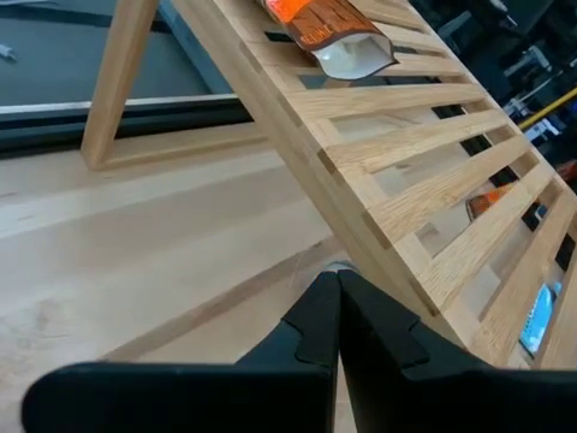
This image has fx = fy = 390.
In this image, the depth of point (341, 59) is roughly 176 millimetres.
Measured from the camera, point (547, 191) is 288 millimetres away.
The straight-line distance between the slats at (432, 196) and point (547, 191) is 174 millimetres.
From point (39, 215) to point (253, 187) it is 174 millimetres.
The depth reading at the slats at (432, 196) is 172 millimetres.
